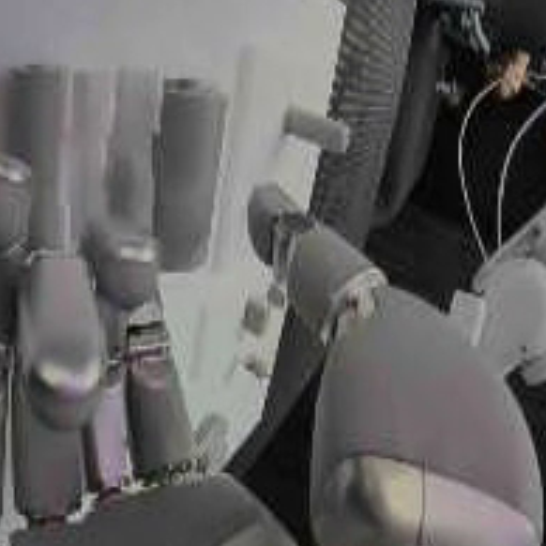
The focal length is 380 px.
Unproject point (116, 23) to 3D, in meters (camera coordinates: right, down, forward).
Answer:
(-0.053, -0.072, 0.115)

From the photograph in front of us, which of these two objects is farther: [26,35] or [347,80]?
[347,80]

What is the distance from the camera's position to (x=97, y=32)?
0.11m

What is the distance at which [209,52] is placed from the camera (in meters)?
0.16

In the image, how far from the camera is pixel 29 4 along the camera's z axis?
8.4 centimetres

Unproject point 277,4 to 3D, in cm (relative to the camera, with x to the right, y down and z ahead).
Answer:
(0.7, -12.8, 20.4)

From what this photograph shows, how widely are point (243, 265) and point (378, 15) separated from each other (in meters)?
0.32

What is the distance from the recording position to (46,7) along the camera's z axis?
89 mm

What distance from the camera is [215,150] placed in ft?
0.46

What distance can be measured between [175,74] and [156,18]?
2.3cm

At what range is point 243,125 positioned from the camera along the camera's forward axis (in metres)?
0.21

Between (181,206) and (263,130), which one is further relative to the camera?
(263,130)

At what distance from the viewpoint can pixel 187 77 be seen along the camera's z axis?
0.510 ft

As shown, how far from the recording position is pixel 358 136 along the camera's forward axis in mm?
469

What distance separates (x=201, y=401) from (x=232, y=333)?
4.9cm

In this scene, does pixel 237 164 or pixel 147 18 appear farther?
pixel 237 164

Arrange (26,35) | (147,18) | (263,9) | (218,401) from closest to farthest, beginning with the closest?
1. (26,35)
2. (147,18)
3. (263,9)
4. (218,401)

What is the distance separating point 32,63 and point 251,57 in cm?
12.9

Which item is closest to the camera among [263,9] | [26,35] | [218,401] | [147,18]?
[26,35]

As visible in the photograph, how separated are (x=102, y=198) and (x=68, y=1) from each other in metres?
0.06

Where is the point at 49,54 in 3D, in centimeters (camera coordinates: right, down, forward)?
(-6.8, -5.6, 9.6)

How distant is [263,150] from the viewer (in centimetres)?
23.5

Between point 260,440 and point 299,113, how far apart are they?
403 millimetres
